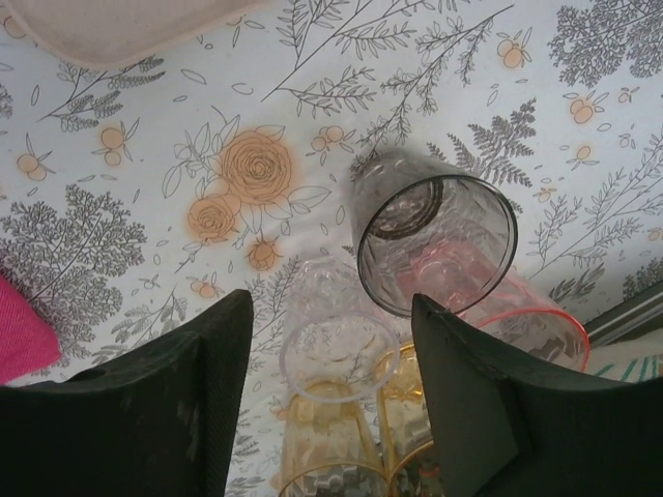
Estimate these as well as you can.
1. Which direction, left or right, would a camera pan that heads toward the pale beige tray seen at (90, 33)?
left
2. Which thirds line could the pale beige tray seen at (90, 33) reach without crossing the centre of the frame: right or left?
left
